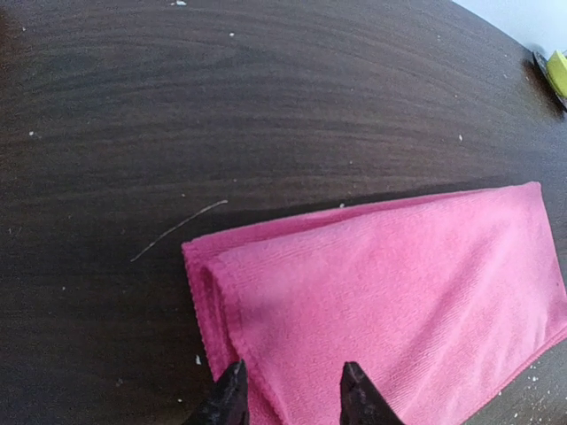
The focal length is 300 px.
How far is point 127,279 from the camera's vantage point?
0.119 m

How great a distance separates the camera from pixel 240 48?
175 mm

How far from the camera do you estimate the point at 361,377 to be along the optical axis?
0.078 meters

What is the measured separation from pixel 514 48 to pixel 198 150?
0.601 meters

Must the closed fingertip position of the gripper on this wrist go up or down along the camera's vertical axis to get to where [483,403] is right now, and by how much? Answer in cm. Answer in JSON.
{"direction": "down", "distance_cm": 6.6}

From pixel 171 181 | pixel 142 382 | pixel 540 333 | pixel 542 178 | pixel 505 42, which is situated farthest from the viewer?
pixel 505 42

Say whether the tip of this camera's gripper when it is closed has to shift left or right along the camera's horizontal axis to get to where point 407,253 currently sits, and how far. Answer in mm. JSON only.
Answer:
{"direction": "right", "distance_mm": 59}

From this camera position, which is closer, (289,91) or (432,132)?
(289,91)

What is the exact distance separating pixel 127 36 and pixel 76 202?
0.119 m

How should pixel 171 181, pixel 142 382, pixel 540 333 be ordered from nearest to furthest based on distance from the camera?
1. pixel 142 382
2. pixel 171 181
3. pixel 540 333

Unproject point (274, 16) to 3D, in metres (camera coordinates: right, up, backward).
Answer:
(-0.013, 0.160, -0.195)

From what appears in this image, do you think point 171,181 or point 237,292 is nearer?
point 237,292

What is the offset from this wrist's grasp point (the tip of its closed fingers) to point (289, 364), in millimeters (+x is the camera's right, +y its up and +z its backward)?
(-2, -7, -23)

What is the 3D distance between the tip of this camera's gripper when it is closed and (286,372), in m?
0.024

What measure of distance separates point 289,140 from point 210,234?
0.229ft

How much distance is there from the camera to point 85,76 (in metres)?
0.137

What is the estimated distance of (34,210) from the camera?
111 millimetres

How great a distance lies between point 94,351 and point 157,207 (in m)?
0.075

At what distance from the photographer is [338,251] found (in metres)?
0.133

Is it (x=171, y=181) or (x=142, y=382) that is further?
(x=171, y=181)

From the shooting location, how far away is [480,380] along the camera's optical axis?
14.5 cm

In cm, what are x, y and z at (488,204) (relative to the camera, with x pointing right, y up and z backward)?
(14.1, 1.2, -18.1)

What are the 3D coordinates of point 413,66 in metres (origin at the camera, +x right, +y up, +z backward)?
(0.110, 0.140, -0.229)

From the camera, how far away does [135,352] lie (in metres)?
0.111

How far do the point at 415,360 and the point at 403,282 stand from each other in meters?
0.042

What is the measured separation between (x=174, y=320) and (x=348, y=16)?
274 mm

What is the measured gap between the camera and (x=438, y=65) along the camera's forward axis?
247 millimetres
